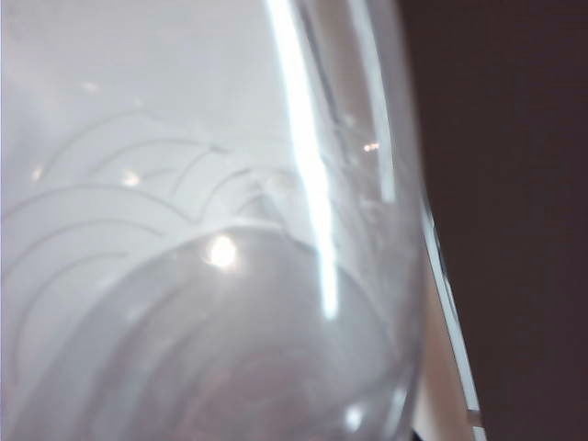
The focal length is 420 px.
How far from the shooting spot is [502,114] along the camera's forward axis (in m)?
0.447

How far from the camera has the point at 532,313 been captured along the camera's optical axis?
519mm

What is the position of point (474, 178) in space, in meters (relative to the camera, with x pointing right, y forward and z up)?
(0.205, 0.492, 0.047)

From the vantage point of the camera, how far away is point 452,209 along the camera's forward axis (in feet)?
1.718

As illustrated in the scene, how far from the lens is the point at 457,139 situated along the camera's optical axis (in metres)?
0.484

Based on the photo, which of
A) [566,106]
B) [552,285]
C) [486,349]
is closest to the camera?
[566,106]

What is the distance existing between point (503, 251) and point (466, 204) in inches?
2.81

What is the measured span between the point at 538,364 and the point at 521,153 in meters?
0.281

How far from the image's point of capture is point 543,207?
46.0cm

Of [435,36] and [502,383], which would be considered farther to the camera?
[502,383]

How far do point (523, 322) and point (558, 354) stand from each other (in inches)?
2.12

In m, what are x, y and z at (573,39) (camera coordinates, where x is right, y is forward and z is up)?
(0.253, 0.385, 0.165)

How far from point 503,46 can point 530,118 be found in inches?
3.05

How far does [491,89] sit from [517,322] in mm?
294

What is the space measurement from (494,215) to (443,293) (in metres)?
0.143

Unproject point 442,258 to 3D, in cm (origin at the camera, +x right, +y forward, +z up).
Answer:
(19.2, 56.0, -5.3)

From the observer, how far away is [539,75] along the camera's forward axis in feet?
1.353

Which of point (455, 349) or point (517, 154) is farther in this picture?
point (455, 349)

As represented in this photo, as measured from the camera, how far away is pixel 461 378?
629 mm

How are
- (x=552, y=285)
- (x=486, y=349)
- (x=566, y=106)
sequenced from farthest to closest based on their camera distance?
(x=486, y=349)
(x=552, y=285)
(x=566, y=106)

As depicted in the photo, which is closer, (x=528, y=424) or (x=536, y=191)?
(x=536, y=191)

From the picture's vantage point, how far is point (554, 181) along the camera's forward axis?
0.443 m

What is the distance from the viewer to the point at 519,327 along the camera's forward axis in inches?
21.12
